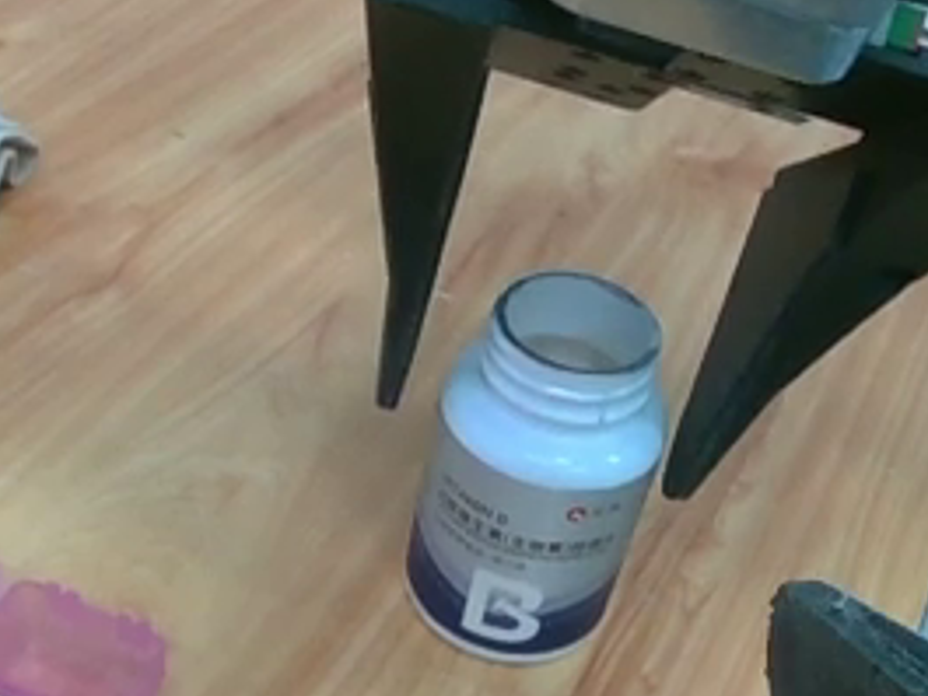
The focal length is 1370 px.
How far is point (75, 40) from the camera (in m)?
0.516
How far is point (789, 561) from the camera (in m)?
0.362
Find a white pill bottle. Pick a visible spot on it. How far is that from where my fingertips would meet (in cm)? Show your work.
Where the fingertips would meet: at (368, 599), depth ≈ 14.9 cm
White pill bottle: at (551, 407), depth ≈ 27.9 cm
Ahead = object depth − fingertip depth = 27.9 − 14.9 = 13.0 cm
Right of the fingertips ≈ 3.7 cm
Down from the fingertips ≈ -2.3 cm
Straight-line distance = √(ahead² + right² + down²) = √(13.0² + 3.7² + (-2.3)²) = 13.7 cm
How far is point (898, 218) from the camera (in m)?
0.233
